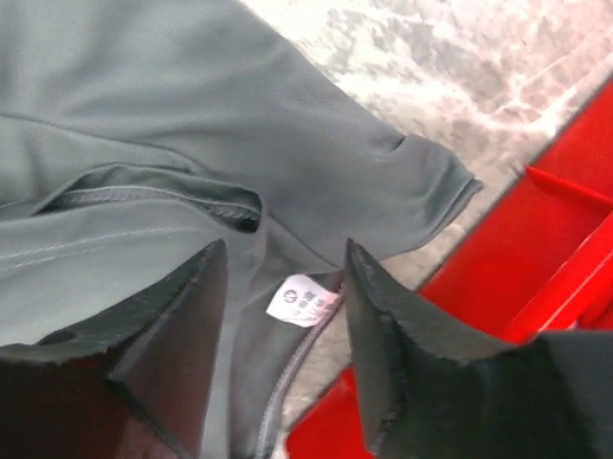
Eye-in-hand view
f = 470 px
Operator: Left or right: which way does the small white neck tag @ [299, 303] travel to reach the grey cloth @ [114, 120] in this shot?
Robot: Left
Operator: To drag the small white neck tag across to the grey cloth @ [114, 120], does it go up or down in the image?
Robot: Up
